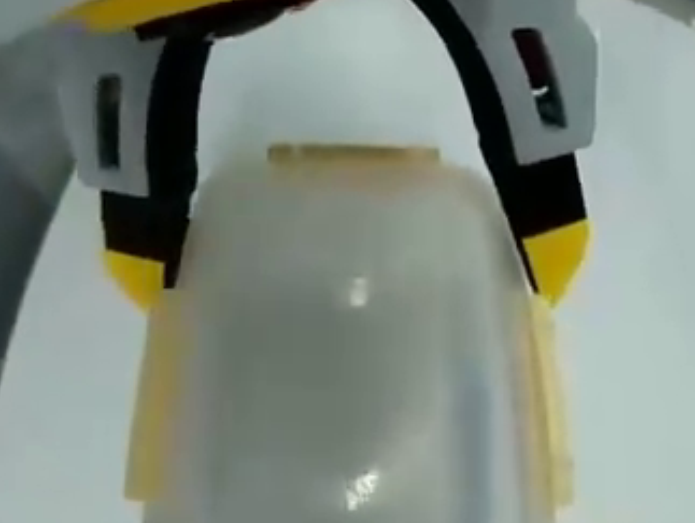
- Depth to point (x=414, y=388), please.
- approximately 15.8 centimetres
- Which one is farther, camera-wise: point (x=388, y=478) or point (x=403, y=7)?
- point (x=403, y=7)
- In this photo, does point (x=97, y=412) lie less than 10 centimetres from the point the shot was taken from? True or false?
- false
- Find the distance between point (x=132, y=519) and the camera.
- approximately 15.3 centimetres
